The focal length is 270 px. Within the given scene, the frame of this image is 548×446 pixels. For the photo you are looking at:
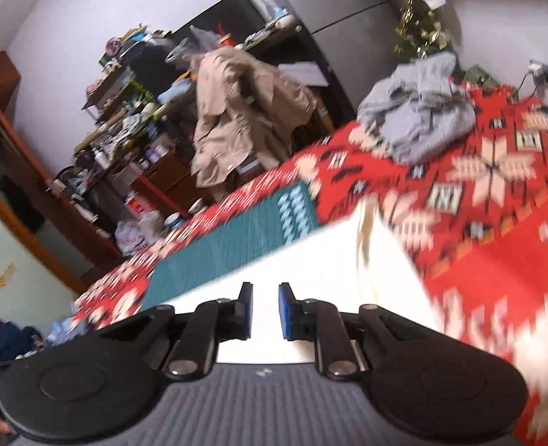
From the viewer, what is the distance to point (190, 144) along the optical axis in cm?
166.9

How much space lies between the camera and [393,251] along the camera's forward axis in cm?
18.0

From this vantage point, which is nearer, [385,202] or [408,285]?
[408,285]

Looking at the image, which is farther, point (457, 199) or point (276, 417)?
point (457, 199)

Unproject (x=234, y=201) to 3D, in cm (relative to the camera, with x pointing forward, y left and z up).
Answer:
(45.2, 6.5, 3.5)

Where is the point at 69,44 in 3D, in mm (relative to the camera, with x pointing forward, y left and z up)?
(1372, 1657, 1470)

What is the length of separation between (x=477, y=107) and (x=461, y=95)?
29 millimetres

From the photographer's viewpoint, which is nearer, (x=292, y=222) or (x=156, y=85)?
(x=292, y=222)

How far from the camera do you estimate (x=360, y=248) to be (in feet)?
0.630

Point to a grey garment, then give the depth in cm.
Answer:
(420, 109), 22.8 cm

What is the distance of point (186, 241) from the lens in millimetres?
471

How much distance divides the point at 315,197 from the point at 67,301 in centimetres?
207.6

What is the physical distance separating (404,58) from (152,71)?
1437 mm

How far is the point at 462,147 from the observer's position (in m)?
0.206

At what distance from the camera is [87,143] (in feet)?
6.038

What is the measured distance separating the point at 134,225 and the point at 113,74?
4.292 feet

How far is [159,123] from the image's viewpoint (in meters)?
1.461

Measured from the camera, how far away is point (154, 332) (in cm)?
6.8
